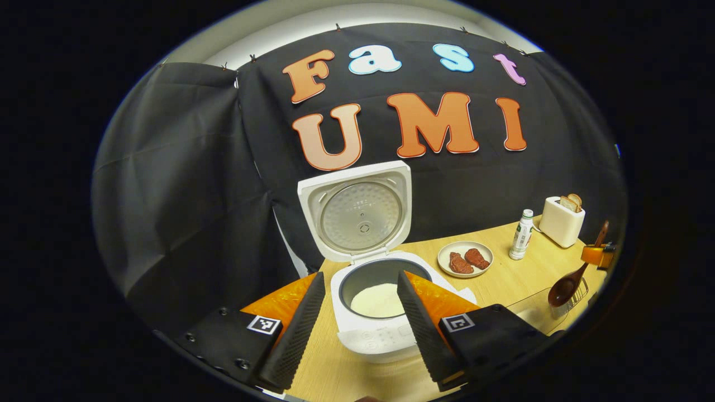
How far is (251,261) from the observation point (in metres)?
0.683

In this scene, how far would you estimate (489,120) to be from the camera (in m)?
0.510

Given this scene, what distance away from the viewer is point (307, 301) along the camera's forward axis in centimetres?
9.5

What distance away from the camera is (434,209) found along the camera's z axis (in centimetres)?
69.1

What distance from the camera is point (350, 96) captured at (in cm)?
64.1

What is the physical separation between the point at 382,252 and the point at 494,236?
1.680ft

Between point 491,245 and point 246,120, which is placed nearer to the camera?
point 491,245

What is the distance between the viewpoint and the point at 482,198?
0.637m

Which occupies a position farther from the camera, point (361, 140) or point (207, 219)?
point (361, 140)

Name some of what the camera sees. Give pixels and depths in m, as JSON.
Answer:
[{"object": "rice cooker", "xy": [386, 304], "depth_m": 0.341}]

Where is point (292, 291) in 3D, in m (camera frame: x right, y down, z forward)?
(-0.047, 0.070, 0.107)

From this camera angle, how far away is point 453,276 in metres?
0.456

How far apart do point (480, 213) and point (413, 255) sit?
0.480 metres

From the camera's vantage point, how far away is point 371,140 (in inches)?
26.98

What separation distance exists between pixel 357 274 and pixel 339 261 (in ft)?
0.197

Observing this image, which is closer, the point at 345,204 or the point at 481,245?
the point at 345,204

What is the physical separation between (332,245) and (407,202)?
0.212 m

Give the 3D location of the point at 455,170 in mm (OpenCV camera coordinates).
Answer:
(381, -154, 621)
